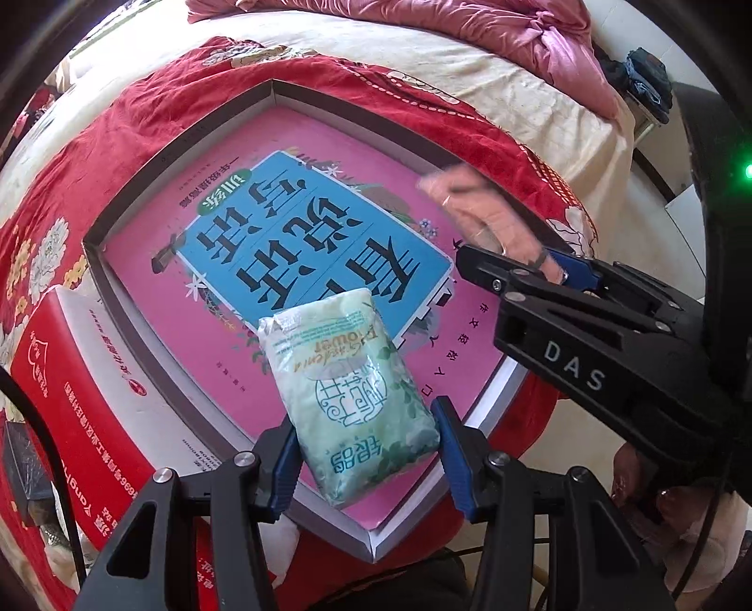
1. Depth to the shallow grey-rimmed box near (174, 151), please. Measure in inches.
6.6
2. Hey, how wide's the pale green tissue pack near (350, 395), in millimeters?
46
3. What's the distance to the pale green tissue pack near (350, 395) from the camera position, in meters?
0.095
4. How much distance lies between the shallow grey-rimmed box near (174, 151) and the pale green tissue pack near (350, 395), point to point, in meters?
0.249
